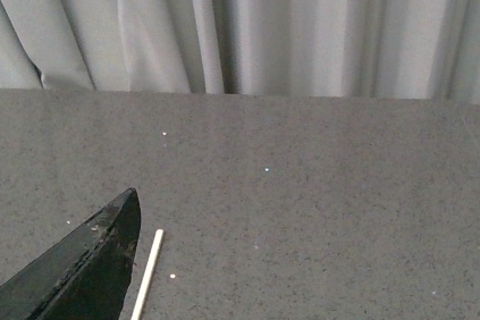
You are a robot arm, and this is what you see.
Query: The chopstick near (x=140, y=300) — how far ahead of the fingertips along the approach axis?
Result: 17.4 cm
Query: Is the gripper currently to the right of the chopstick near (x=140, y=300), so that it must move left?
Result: yes
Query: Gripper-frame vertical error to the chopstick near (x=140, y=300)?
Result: down by 27.7 cm
